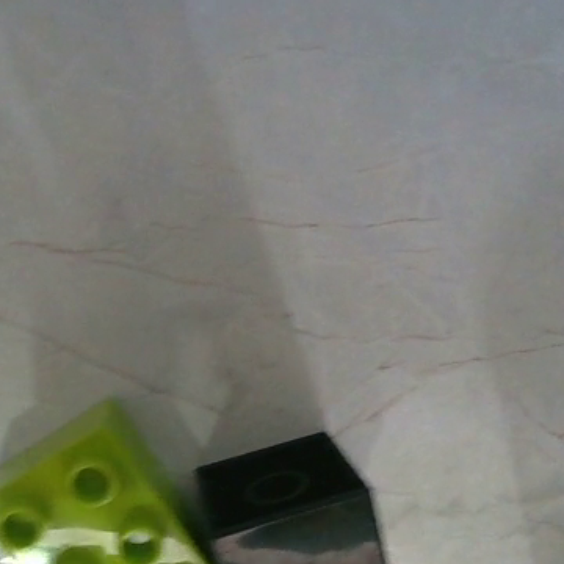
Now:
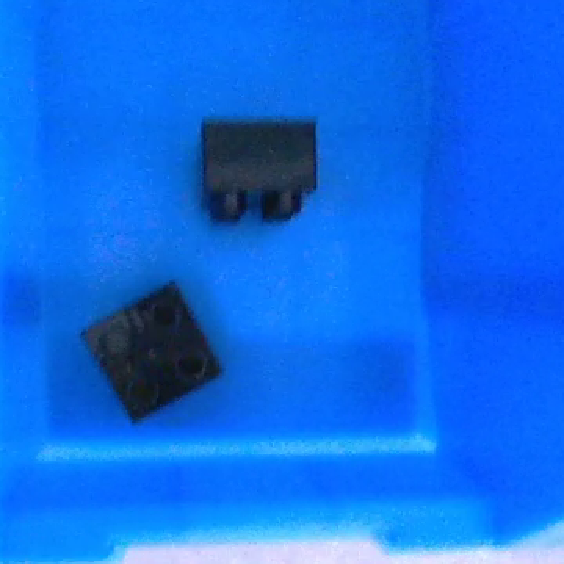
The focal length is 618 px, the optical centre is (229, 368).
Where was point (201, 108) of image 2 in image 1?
out of view
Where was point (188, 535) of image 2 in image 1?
out of view
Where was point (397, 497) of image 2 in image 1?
out of view
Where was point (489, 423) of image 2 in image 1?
out of view
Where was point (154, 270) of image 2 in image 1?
out of view
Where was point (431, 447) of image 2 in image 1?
out of view
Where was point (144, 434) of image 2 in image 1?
out of view
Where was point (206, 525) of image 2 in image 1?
out of view
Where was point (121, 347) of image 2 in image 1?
out of view
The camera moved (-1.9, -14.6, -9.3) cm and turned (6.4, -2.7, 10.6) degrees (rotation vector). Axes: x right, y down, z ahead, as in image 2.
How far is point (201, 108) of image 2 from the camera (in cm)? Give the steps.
In image 1: out of view, so can't triangulate
Depth: about 19.6 cm
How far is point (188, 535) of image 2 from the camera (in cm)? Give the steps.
In image 1: out of view, so can't triangulate
Depth: about 15.5 cm
